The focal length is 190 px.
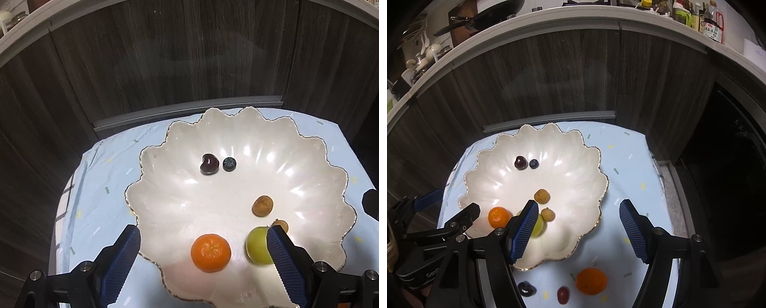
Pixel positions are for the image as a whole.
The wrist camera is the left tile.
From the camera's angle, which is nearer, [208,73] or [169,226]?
[169,226]

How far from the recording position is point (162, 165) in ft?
0.90

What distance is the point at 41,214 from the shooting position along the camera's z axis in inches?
24.61

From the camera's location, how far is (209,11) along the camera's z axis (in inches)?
13.56

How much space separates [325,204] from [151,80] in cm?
46.0

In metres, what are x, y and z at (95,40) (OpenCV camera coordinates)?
(-0.220, -0.270, 0.358)

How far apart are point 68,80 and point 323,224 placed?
0.62m

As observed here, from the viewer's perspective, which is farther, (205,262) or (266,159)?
(266,159)

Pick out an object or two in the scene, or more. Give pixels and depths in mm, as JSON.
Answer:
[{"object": "green fruit", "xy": [258, 245], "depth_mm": 180}, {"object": "blueberry", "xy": [229, 164], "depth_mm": 292}, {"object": "white scalloped plate", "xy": [174, 202], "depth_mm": 266}, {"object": "mandarin", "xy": [210, 253], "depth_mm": 188}, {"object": "light blue patterned cloth", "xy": [105, 202], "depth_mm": 287}]

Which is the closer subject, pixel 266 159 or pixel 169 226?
pixel 169 226

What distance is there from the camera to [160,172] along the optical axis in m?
0.27

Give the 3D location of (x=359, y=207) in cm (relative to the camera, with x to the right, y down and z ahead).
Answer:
(28.2, 8.0, 22.0)

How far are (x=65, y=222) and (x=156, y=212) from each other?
0.585 feet

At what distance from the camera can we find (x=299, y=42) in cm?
39.0

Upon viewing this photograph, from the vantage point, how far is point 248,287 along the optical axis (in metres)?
0.18

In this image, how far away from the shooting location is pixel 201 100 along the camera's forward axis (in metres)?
0.53

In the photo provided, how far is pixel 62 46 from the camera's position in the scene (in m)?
0.34

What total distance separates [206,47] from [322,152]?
13.54 inches
